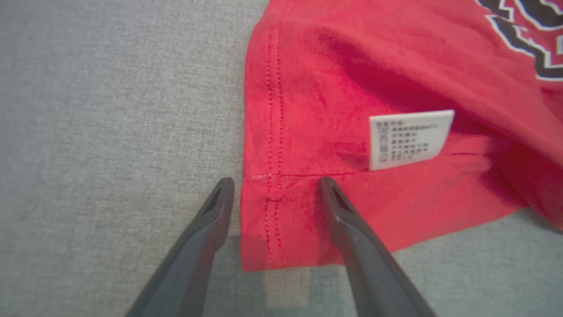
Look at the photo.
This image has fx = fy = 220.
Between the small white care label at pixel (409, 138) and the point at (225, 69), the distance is 0.098 m.
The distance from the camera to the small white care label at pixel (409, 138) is 0.080 m.
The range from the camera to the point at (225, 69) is 0.119 m.
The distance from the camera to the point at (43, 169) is 0.090 m.
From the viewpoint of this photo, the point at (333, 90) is 0.105 m away.
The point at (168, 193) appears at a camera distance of 0.096 m.
